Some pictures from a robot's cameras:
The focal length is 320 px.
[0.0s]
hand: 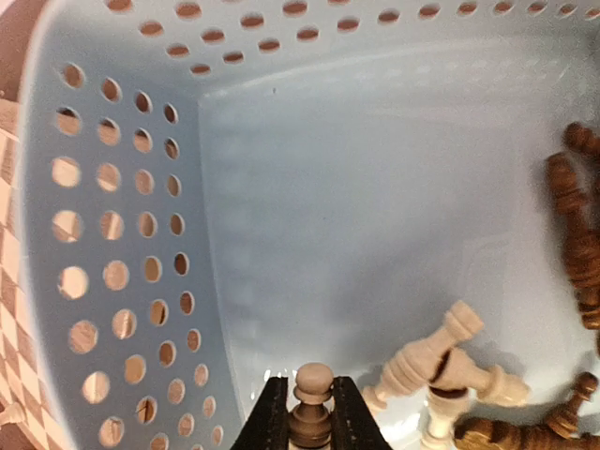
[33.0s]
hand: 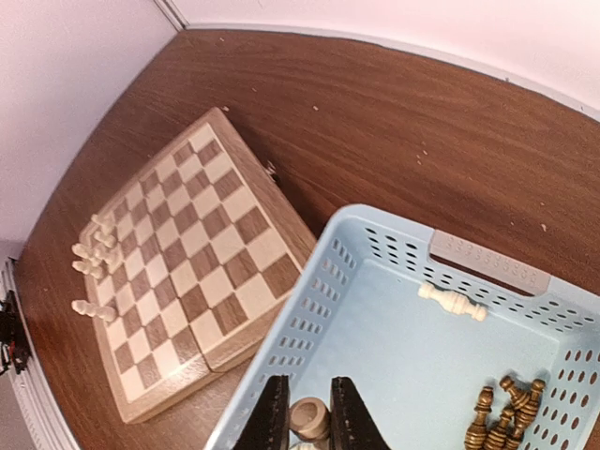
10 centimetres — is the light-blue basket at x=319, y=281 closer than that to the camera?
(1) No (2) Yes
(1)

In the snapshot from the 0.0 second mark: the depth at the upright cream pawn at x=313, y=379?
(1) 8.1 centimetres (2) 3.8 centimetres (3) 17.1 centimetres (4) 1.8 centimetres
(1)

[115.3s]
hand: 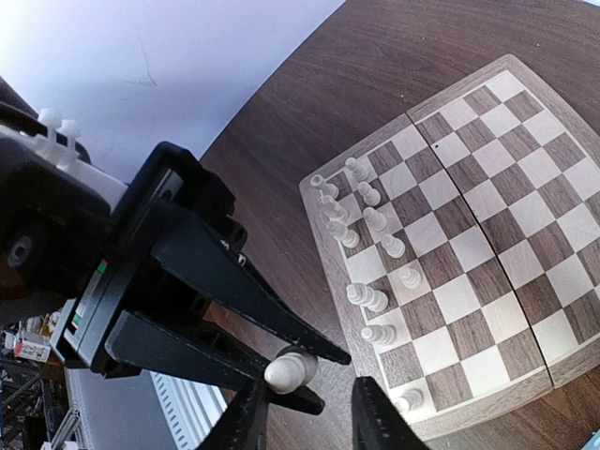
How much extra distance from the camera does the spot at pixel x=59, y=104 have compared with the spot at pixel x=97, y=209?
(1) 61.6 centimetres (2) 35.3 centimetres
(2)

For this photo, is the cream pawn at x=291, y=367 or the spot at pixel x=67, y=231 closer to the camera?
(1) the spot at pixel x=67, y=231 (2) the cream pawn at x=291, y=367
(1)

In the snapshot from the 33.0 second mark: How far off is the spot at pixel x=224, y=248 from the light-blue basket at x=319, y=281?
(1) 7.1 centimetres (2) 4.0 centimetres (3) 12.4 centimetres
(3)

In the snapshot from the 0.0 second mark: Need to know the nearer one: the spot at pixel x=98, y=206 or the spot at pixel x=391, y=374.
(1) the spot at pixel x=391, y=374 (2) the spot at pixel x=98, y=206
(2)

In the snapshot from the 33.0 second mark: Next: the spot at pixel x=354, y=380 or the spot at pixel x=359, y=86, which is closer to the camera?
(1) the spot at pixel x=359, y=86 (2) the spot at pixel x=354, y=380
(2)

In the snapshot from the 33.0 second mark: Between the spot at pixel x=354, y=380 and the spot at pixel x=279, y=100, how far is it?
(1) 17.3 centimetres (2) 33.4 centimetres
(2)

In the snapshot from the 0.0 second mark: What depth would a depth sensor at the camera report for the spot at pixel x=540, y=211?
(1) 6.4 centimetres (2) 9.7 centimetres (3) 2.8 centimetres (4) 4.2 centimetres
(2)

